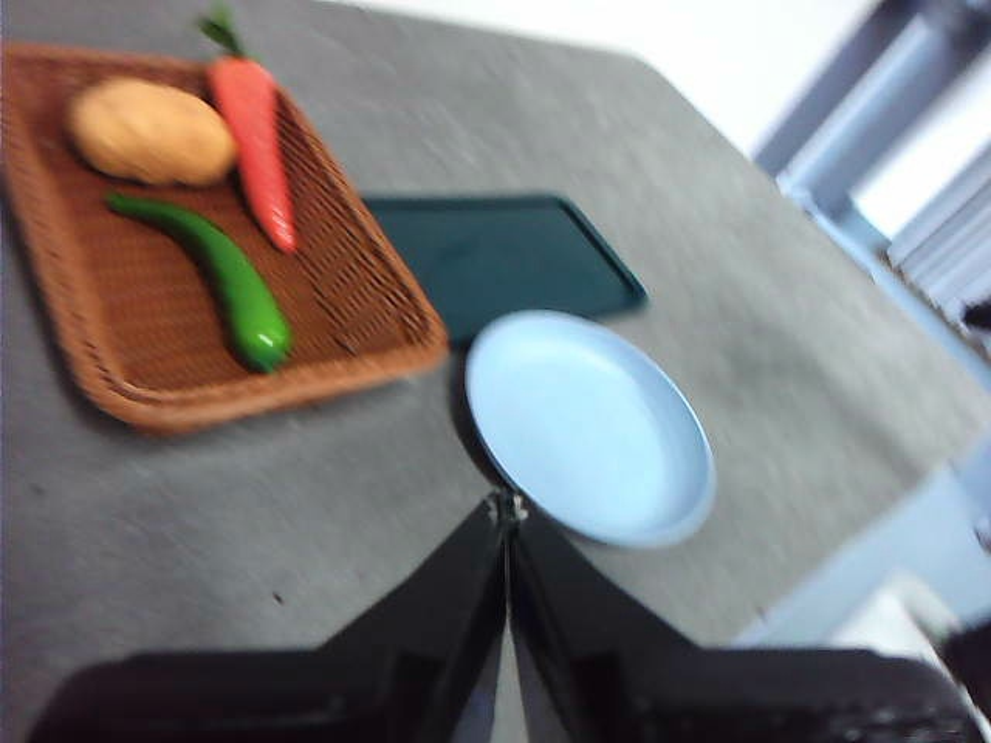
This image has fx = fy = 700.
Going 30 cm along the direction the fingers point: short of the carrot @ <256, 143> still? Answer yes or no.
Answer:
yes
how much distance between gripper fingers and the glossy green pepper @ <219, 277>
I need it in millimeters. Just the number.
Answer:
337
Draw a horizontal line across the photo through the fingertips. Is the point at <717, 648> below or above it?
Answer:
below
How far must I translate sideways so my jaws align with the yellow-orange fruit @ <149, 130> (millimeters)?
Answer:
217 to the left
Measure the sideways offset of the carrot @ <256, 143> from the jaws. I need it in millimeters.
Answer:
168 to the left
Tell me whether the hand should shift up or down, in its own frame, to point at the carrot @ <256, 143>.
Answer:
up
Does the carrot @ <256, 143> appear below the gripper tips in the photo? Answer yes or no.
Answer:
no
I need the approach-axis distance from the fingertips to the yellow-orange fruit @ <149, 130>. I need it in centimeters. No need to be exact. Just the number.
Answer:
34
